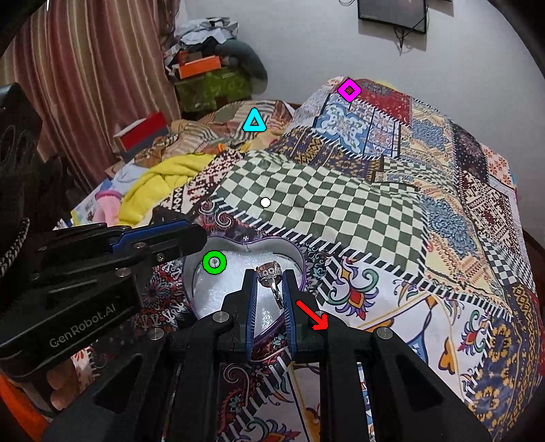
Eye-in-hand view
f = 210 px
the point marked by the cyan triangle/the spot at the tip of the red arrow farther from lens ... point marked by the cyan triangle
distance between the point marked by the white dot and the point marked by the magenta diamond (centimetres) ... 48.5
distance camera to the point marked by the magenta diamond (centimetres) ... 47.0
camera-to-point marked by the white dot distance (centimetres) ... 23.8
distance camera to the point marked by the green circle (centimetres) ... 17.9
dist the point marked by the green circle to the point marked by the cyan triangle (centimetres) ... 84.1
